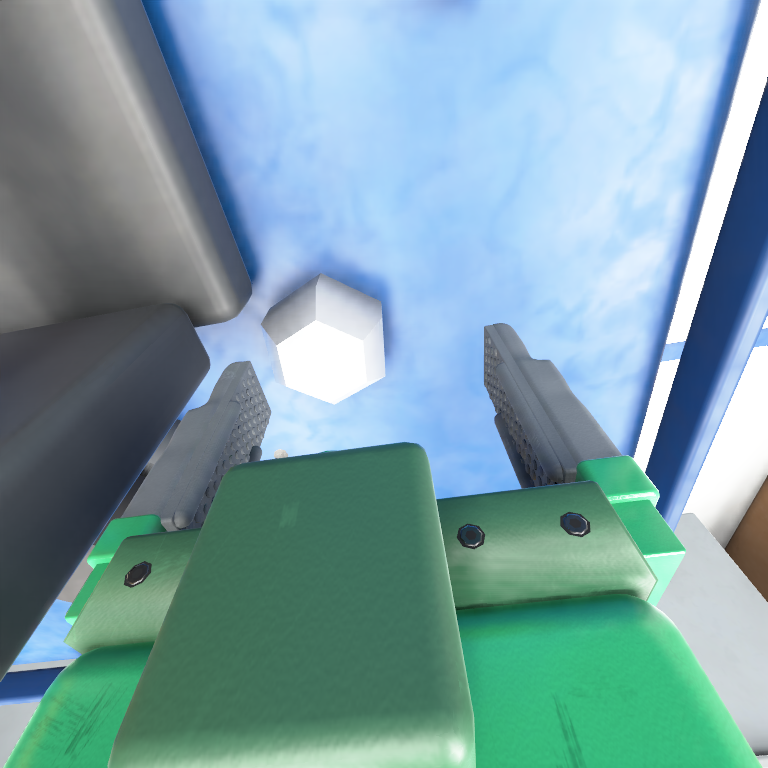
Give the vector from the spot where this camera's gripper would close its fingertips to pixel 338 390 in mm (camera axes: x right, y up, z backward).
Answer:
(-20, -9, -55)

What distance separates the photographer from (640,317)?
0.231m

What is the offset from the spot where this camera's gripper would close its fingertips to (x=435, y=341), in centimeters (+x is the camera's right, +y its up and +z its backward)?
(3.8, 2.2, -7.9)

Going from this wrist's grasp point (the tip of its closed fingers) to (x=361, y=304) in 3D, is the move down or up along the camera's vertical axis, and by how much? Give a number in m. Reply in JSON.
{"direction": "up", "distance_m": 0.038}

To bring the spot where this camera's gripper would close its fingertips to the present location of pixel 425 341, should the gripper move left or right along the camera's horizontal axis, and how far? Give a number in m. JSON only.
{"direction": "right", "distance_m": 0.032}

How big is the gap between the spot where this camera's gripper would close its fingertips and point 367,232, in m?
0.086

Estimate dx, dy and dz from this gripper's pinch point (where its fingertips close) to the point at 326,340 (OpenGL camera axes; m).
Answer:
(-0.024, 0.017, -0.037)

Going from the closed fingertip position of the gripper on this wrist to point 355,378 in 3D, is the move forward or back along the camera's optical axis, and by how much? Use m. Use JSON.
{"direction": "forward", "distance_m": 0.051}

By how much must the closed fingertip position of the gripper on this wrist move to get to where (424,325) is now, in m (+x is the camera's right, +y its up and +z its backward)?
(0.030, 0.031, -0.073)

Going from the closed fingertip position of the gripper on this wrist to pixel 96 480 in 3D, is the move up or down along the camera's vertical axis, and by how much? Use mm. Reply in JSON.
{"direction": "down", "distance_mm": 34}

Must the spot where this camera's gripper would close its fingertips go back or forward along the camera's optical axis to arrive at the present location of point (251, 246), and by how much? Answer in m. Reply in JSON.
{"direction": "forward", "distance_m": 0.044}

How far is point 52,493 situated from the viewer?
0.328ft

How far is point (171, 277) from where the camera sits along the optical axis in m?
0.171

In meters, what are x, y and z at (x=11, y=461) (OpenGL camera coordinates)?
(-0.092, -0.019, -0.093)

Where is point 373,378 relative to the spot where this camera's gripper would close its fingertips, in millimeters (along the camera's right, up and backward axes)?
(0, -2, -57)

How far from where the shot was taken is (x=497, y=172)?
0.607 feet

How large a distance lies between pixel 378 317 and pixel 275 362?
0.062 metres

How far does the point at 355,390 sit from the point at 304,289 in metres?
0.063

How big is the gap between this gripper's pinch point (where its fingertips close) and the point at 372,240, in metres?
0.084

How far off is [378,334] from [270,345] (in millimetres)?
59
